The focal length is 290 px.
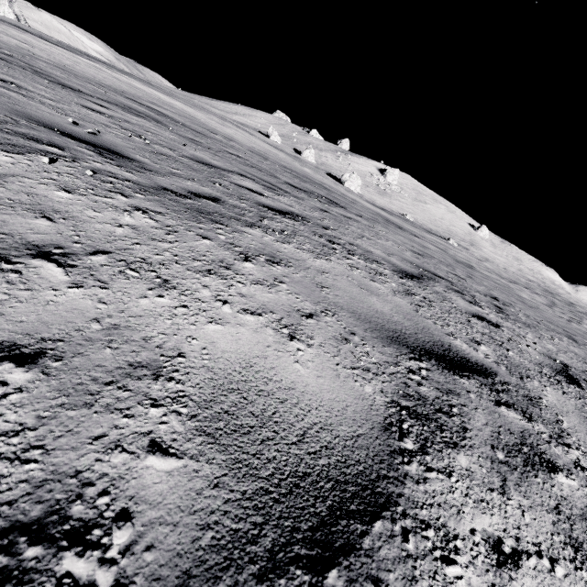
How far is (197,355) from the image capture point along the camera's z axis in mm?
1162

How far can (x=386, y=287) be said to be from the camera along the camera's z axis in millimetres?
3168

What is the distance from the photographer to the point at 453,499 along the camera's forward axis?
1082 millimetres

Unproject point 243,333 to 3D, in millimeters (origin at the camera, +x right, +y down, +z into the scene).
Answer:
(-236, 189, 1387)

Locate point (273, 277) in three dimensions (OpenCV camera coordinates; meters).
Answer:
(-0.14, -0.11, 2.02)

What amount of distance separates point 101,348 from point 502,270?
48.3 metres

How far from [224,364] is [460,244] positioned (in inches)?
2126

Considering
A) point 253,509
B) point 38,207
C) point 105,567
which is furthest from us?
point 38,207

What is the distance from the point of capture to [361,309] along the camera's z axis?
224 cm

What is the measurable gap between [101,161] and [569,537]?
3932mm

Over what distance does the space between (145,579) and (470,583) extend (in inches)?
35.4

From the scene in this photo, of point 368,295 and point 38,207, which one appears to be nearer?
point 38,207

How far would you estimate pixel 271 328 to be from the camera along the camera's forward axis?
151 centimetres

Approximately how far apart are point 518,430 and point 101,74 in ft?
64.5

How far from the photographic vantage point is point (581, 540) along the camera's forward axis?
1163 millimetres

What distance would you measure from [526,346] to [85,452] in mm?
4609

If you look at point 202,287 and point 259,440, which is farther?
point 202,287

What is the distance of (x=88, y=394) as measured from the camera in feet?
2.85

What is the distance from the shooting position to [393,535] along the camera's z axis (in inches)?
34.9

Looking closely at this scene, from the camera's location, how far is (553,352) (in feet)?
13.8

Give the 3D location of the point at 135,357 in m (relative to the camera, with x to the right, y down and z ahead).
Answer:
(-0.56, 0.23, 1.04)

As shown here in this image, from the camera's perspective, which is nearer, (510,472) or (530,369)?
(510,472)

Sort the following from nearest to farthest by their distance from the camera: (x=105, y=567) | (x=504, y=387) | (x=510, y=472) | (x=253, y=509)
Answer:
(x=105, y=567) → (x=253, y=509) → (x=510, y=472) → (x=504, y=387)
